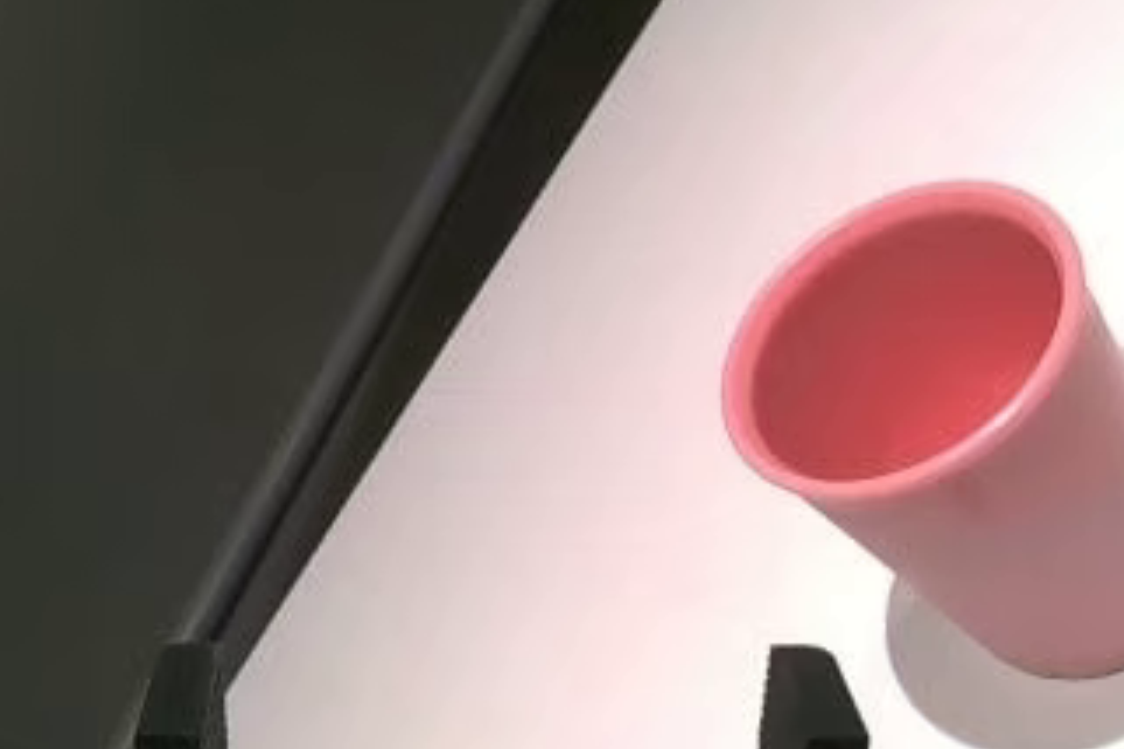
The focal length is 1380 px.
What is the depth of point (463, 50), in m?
1.15
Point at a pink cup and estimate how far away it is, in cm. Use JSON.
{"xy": [929, 383], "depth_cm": 28.1}
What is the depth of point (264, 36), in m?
1.02
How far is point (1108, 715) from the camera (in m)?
0.26
